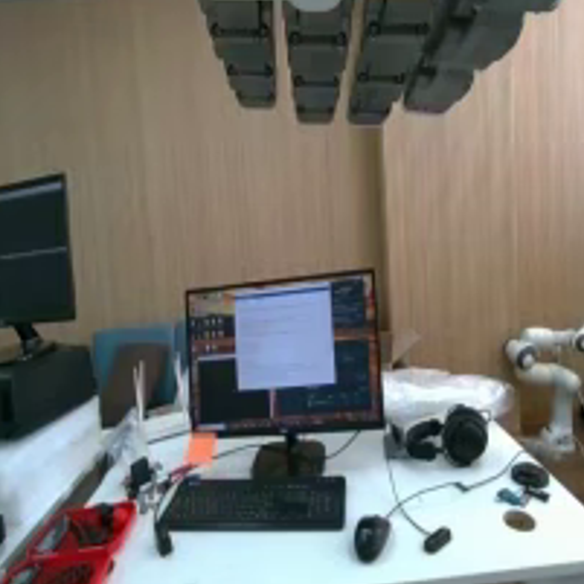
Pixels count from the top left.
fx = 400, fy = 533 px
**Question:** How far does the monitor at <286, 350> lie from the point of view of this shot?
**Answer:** About 1104 mm

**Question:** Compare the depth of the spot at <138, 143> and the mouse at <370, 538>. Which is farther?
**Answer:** The spot at <138, 143>

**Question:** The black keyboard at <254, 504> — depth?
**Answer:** About 963 mm

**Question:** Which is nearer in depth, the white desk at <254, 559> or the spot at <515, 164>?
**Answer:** The white desk at <254, 559>

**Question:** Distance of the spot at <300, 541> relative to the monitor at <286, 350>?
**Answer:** About 377 mm

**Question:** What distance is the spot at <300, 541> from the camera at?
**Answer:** About 857 mm

